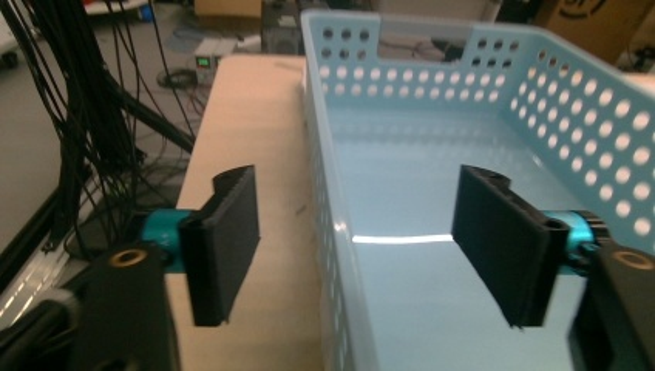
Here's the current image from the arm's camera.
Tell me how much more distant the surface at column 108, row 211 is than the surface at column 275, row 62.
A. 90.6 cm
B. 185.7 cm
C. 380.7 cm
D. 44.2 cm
D
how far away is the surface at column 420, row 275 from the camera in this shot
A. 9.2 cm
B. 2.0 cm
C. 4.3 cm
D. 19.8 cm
D
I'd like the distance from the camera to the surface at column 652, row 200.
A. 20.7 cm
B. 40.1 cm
A
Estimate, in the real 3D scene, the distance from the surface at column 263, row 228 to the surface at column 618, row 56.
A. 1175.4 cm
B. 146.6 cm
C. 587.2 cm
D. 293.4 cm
D
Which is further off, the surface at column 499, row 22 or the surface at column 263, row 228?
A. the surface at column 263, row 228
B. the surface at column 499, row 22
B
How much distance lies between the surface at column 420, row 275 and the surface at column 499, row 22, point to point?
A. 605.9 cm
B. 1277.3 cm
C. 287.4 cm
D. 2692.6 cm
C
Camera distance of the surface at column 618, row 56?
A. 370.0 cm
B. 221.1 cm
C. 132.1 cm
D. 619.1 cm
B
